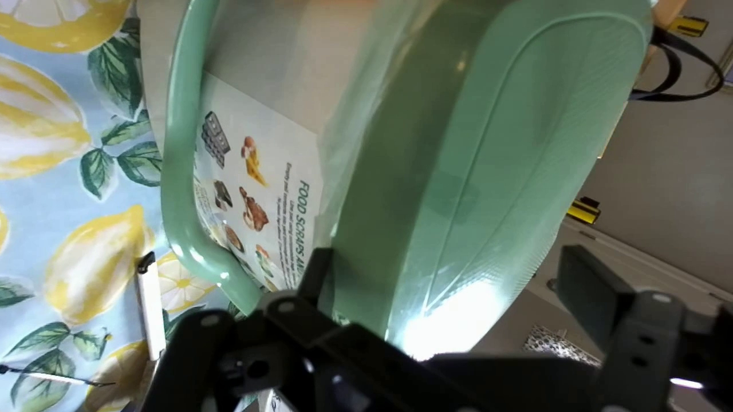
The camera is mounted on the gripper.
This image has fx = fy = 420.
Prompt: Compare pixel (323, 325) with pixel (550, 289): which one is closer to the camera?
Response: pixel (323, 325)

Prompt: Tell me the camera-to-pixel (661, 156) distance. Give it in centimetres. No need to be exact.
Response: 256 centimeters

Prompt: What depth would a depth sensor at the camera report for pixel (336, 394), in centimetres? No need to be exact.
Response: 10 centimeters

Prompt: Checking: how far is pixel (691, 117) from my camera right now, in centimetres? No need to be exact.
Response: 241 centimeters

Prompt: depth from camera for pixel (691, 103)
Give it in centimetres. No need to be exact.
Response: 239 centimeters

